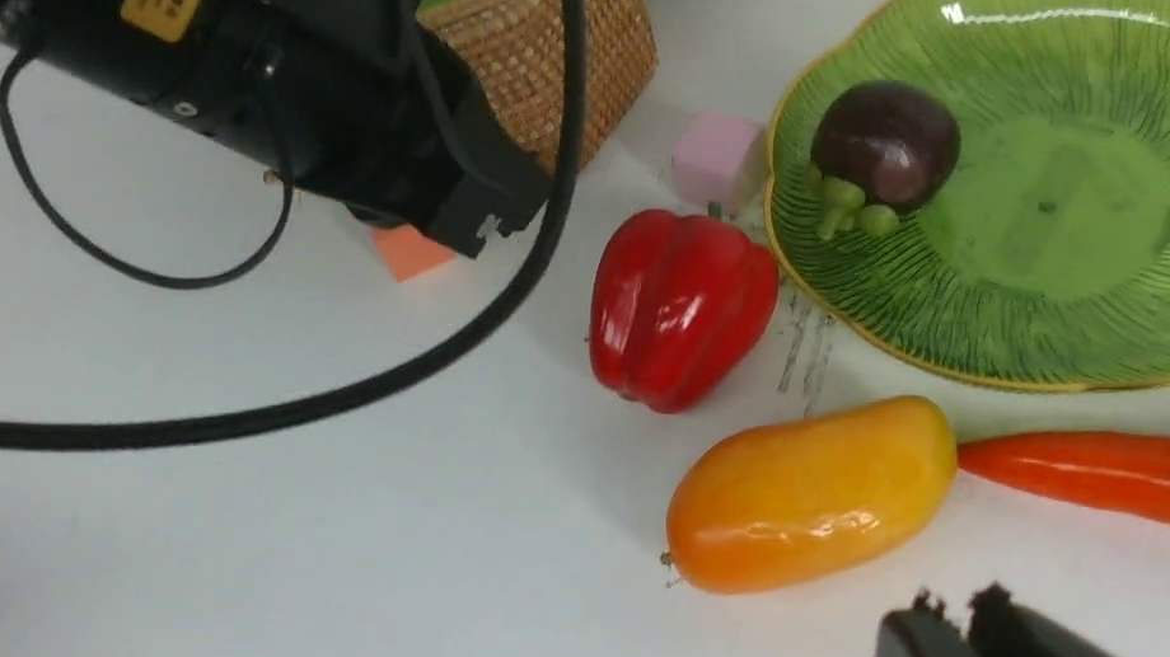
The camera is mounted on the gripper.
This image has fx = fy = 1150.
The red bell pepper measures 7.5 cm across.
